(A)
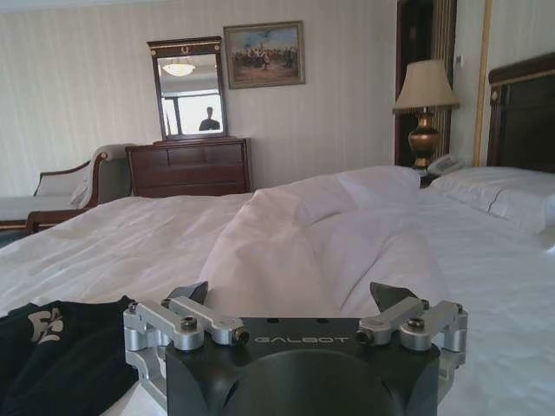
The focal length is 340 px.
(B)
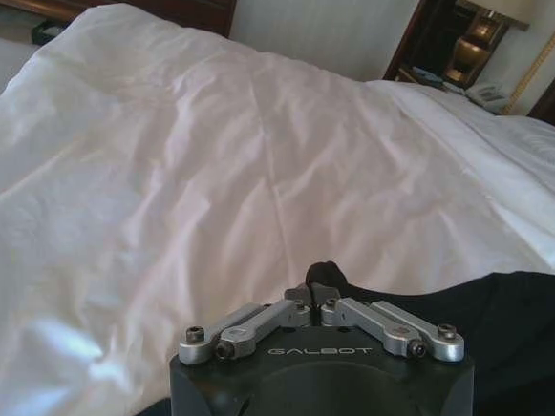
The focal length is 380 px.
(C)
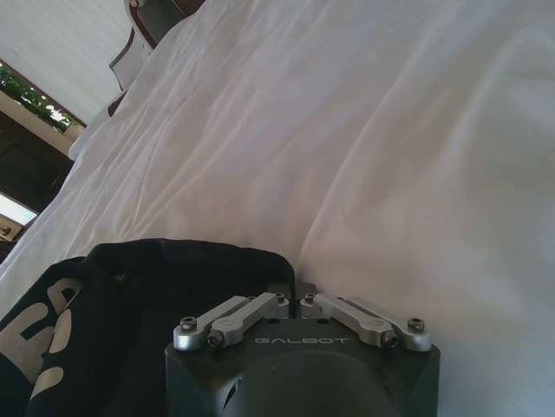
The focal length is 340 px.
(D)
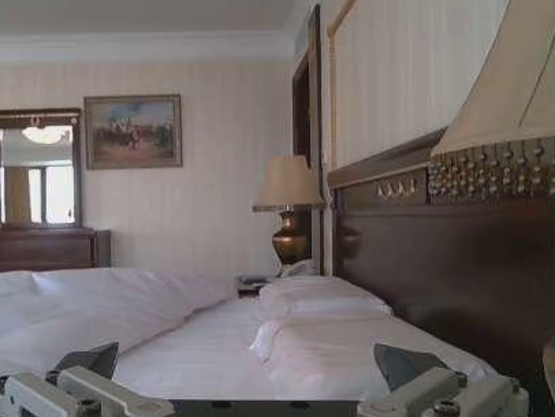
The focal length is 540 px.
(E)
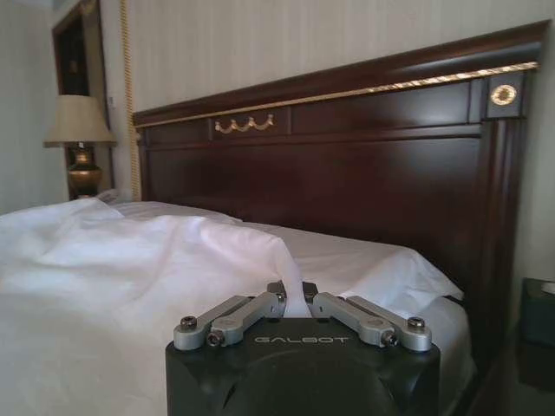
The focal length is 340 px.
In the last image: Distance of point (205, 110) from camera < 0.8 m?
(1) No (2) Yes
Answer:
1
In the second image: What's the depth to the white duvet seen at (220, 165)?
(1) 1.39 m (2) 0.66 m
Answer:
2
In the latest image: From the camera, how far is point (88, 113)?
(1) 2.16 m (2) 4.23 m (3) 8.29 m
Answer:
1
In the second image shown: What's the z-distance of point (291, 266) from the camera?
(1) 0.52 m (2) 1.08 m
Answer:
1
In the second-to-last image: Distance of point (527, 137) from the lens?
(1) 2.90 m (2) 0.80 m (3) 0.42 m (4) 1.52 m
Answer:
3
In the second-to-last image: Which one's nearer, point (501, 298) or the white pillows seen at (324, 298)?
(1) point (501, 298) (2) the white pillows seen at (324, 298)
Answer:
1
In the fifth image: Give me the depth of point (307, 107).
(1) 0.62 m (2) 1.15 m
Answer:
2
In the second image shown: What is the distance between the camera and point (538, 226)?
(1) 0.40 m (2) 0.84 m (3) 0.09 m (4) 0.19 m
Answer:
2
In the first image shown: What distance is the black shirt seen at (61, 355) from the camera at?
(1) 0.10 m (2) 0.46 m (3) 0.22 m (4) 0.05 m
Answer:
2
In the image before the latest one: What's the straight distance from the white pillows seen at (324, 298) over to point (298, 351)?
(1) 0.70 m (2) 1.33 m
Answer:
1
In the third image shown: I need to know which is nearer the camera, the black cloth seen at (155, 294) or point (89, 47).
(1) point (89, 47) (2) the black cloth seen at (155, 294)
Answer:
2
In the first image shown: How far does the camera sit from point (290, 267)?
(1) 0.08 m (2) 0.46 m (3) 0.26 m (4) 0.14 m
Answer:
3
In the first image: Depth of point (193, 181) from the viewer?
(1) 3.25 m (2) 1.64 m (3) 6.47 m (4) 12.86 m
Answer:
1
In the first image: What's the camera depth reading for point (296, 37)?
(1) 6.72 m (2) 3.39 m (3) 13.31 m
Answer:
2
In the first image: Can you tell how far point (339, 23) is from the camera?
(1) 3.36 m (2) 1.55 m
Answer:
1
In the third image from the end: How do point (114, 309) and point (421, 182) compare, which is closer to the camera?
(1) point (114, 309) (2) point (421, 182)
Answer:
2
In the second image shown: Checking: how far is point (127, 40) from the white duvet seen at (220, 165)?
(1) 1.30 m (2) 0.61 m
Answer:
2
